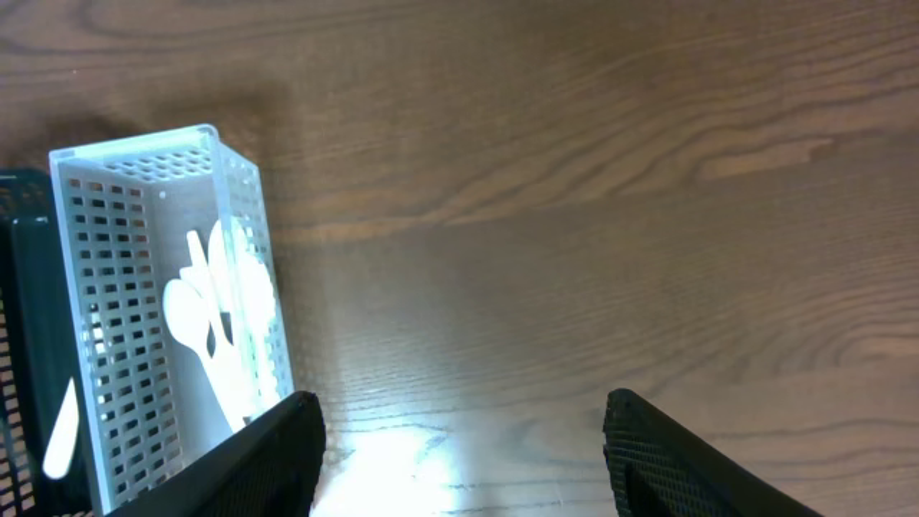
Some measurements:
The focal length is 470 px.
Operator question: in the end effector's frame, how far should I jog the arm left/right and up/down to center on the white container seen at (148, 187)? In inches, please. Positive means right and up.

[-10.7, -1.7]

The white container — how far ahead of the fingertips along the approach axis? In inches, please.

12.7

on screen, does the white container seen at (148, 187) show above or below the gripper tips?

above

